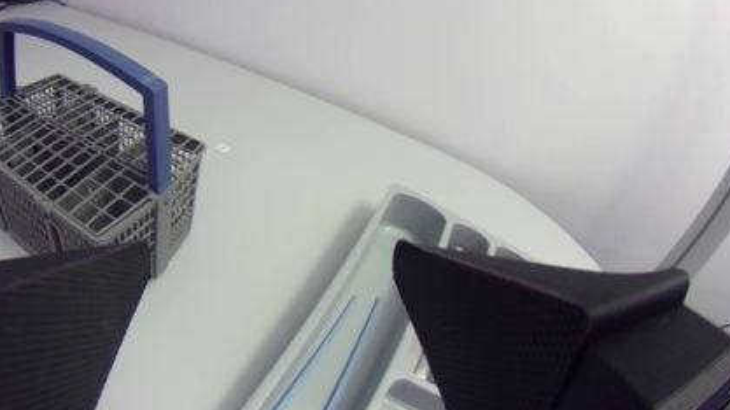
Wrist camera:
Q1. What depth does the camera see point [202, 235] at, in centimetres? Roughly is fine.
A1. About 41 centimetres.

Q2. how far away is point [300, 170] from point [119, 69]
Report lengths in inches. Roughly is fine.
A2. Best guess: 14 inches.

